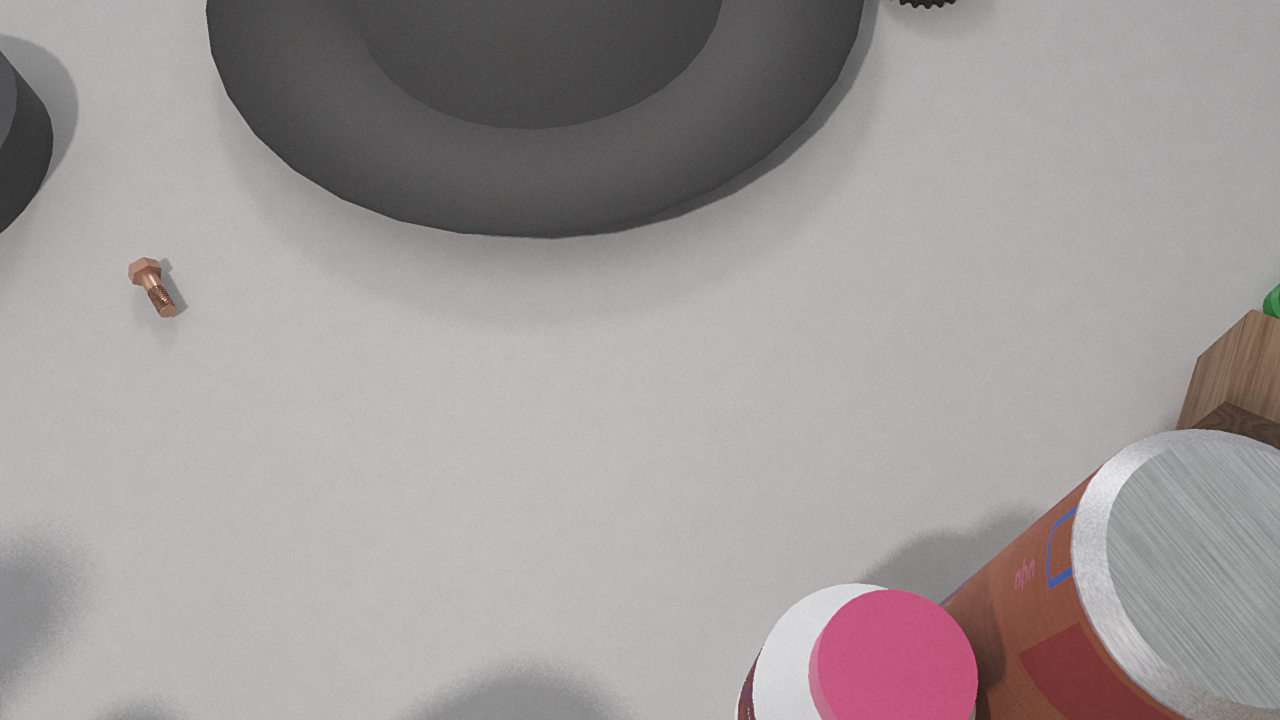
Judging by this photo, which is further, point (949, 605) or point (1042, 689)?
point (949, 605)

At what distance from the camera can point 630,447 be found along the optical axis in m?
0.321

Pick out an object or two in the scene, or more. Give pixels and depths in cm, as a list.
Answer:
- bolt [152, 284]: 34.2 cm

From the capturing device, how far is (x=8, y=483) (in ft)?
1.047

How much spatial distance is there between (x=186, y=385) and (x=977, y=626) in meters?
0.257

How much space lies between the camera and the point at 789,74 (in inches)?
14.55

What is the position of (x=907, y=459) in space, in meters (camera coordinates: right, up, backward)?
(0.085, -0.032, -0.317)

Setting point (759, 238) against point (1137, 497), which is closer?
point (1137, 497)

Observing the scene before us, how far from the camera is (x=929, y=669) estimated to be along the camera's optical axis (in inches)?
7.40

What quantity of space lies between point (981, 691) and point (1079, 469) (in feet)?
0.375

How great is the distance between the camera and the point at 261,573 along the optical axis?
305 millimetres

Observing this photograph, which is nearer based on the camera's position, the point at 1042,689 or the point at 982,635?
the point at 1042,689

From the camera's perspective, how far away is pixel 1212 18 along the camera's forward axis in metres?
0.395

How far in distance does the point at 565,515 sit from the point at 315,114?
0.177m

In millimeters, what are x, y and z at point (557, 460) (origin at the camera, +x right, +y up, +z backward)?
(-26, -32, -319)

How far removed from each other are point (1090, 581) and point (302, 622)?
0.733 ft

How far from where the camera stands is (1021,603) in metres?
0.196

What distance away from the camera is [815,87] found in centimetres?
36.4
